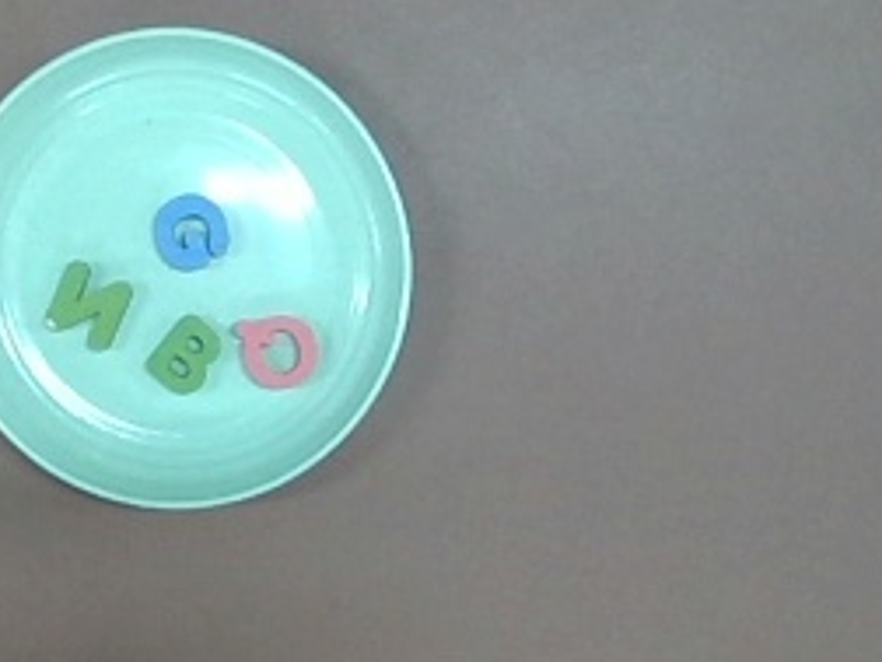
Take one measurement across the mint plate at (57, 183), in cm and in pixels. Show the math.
Real size ≈ 19.9 cm
Opposite edges: (175, 29), (175, 509)
Size in the image = 509 - 29 = 480 px
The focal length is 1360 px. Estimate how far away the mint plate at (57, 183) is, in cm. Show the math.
Depth = focal length * real size / size in the image = 1360 * 19.9 / 480 = 56.4 cm
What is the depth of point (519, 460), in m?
0.601
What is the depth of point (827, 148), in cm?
57.5
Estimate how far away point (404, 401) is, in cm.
59.8
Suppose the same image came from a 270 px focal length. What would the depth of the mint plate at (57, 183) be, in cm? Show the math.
Depth = focal length * real size / size in the image = 270 * 19.9 / 480 = 11.2 cm
